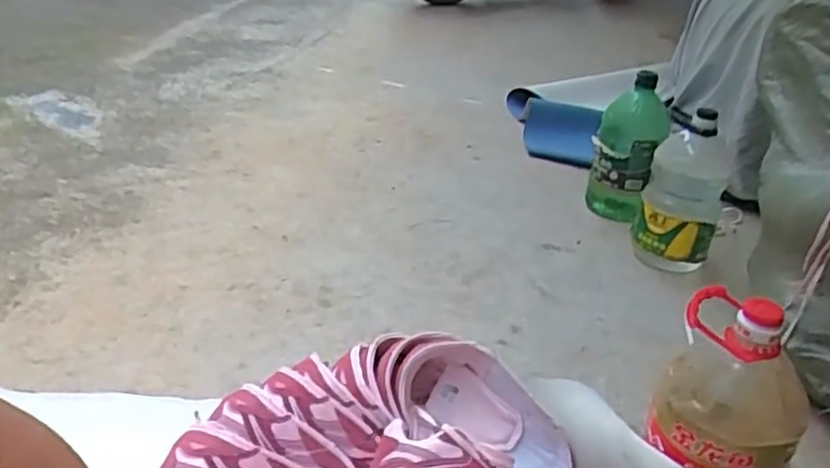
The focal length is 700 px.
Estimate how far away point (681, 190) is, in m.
1.426
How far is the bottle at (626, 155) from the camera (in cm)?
166.2
